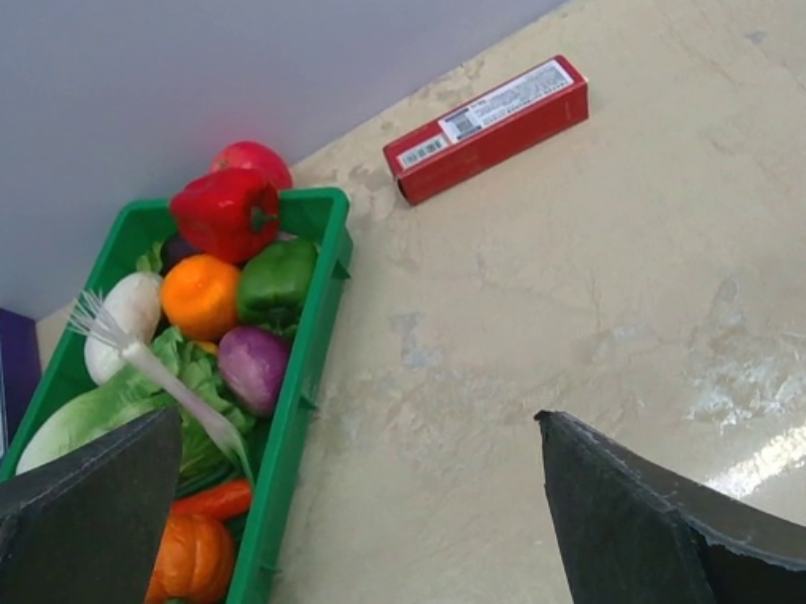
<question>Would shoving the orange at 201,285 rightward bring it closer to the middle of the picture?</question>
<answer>yes</answer>
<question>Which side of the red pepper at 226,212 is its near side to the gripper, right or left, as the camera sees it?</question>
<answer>right</answer>
